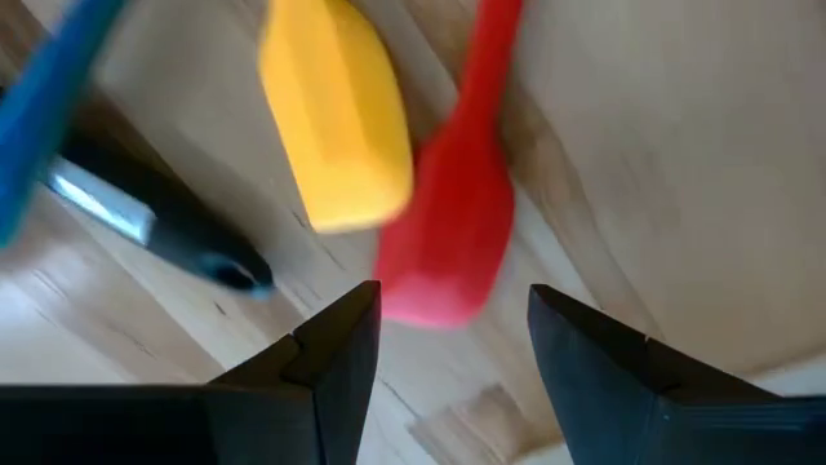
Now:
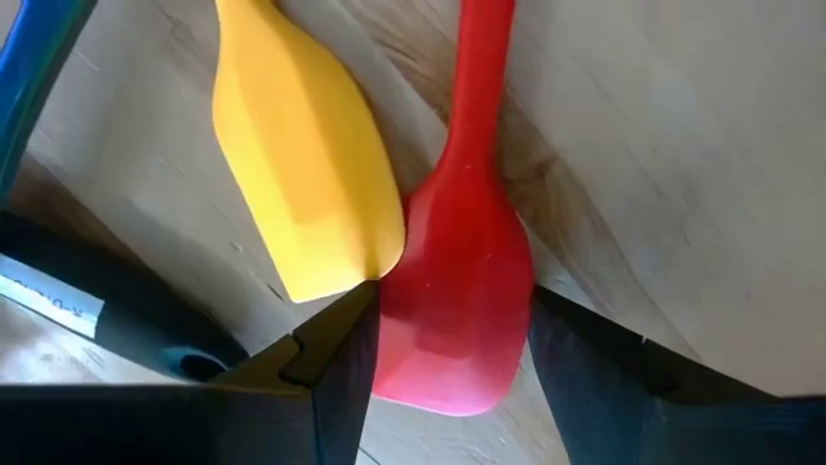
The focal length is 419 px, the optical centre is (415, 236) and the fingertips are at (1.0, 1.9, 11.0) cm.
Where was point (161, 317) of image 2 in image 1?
[201, 230]
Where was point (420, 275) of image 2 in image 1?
[423, 214]
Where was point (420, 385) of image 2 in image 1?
[412, 302]
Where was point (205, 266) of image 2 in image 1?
[241, 194]
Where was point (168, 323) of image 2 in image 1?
[207, 236]
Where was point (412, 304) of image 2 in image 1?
[413, 234]
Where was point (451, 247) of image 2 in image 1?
[450, 194]
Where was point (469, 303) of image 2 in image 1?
[459, 239]
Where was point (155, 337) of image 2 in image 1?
[193, 246]
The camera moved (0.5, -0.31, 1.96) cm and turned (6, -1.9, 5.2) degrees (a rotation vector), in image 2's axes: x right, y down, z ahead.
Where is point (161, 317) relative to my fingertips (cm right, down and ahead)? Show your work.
Match in image 1: (201, 230)
Lens distortion: small
With the camera's turn undone = (201, 230) rotated by (-6, 1.9, -5.2) degrees = (219, 292)
Shift in x = 219 - 161 = 58 px
Pixels from centre = 219 - 415 = -196 px
Depth = (focal length * move right - pixels from centre * move ahead) / shift = (419 * 0.5 - (-196) * 1.96) / 58 = (209.5 - (-384.16)) / 58 = 593.66 / 58 = 10.2 cm
Right of the camera = (x - centre x) * depth / focal length = (161 - 415) * 10.2 / 419 = -6.2 cm
Down from the camera = (y - centre y) * depth / focal length = (317 - 236) * 10.2 / 419 = 2.0 cm
Offset = (right, down, depth) - fingertips = (-6.2, 2.0, 10.2) - (1.0, 1.9, 11.0) = (-7.2, 0.1, -0.8) cm
Between the fingers? no
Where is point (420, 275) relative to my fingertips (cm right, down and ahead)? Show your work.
Match in image 1: (423, 214)
Lens distortion: small
With the camera's turn undone = (423, 214) rotated by (-6, 1.9, -5.2) degrees = (437, 257)
Shift in y = 257 - 275 = -18 px
Pixels from centre = 257 - 236 = 21 px
Depth = (focal length * move down - pixels from centre * move ahead) / shift = (419 * (-0.31) - 21 * 1.96) / (-18) = (-129.89 - 41.16) / (-18) = -171.05 / (-18) = 9.5 cm
Right of the camera = (x - centre x) * depth / focal length = (420 - 415) * 9.5 / 419 = 0.1 cm
Down from the camera = (y - centre y) * depth / focal length = (275 - 236) * 9.5 / 419 = 0.9 cm
Offset = (right, down, depth) - fingertips = (0.1, 0.9, 9.5) - (1.0, 1.9, 11.0) = (-0.9, -1.0, -1.5) cm
Between the fingers? maybe
